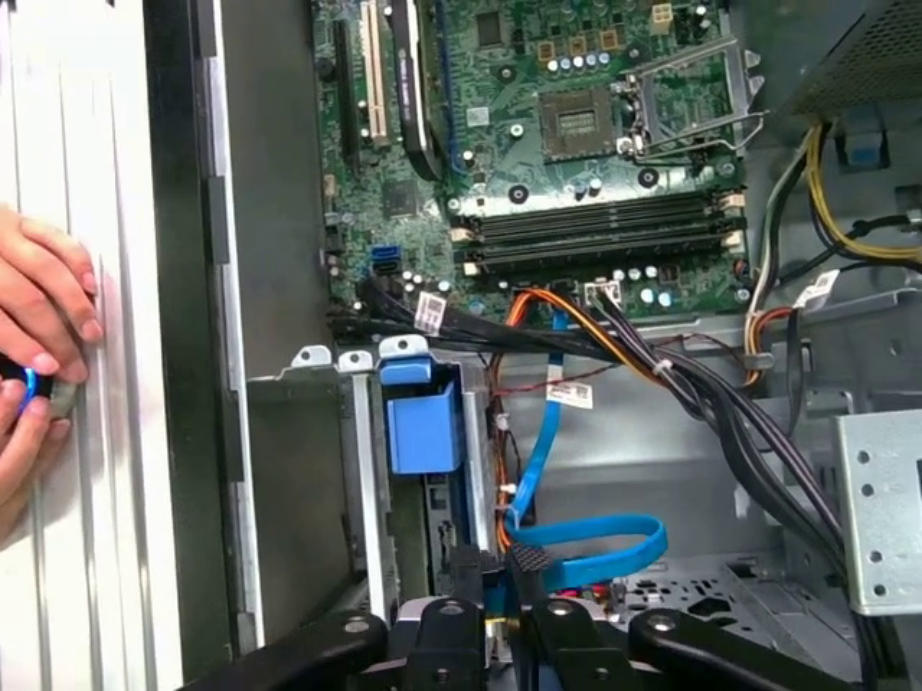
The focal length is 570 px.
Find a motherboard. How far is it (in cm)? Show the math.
Position in the image: (513, 144)
Opposite edges: (323, 159), (741, 159)
Size in the image = 741 - 323 = 418 px
Real size ~ 24.9 cm
Distance from the camera = focal length * real size / size in the image = 570 * 24.9 / 418 = 34.0 cm
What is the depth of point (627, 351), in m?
0.274
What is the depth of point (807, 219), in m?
0.323
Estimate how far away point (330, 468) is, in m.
0.335
